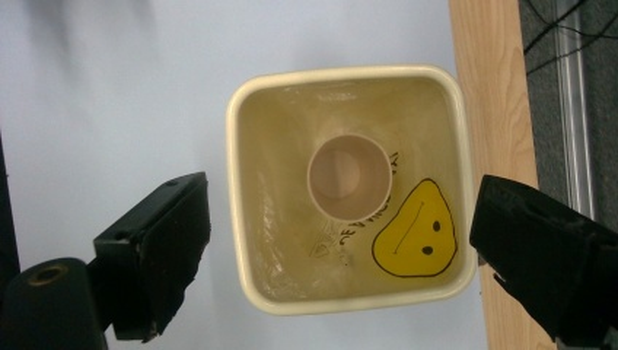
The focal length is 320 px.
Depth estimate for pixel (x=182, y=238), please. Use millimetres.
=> 77 millimetres.
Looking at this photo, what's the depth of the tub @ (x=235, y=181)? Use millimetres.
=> 204 millimetres.
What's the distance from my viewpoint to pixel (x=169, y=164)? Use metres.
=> 0.345 metres.
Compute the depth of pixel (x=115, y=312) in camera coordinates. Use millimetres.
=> 65 millimetres.
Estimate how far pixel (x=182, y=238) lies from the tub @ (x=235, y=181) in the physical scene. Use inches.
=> 5.0 inches.
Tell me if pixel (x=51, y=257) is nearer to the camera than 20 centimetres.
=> No.
